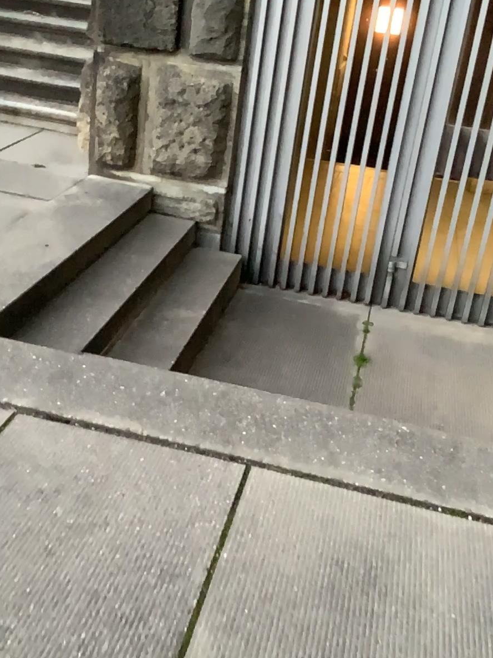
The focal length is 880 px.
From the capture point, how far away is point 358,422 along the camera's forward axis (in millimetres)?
2935

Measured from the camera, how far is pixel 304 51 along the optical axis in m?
4.77

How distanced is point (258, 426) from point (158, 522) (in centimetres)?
59

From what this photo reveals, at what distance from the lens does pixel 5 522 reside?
7.34 ft

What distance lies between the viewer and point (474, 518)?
2.54 meters

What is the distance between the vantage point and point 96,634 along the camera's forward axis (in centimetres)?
194

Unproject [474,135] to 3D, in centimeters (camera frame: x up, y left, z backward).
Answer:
(104, -122, -476)

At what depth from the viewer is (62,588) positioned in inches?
80.7

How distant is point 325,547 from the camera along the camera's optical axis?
2.33 m

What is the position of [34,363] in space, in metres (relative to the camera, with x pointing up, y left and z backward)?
(-0.12, 0.72, -2.96)

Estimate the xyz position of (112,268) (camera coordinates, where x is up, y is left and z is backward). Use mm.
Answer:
(296, 651, -4273)

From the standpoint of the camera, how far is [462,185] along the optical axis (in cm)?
488

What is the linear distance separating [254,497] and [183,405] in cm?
48

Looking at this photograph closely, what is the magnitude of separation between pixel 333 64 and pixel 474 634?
11.1 feet

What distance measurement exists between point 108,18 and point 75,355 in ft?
8.24

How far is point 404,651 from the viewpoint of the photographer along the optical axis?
80.1 inches

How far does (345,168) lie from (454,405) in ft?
5.03
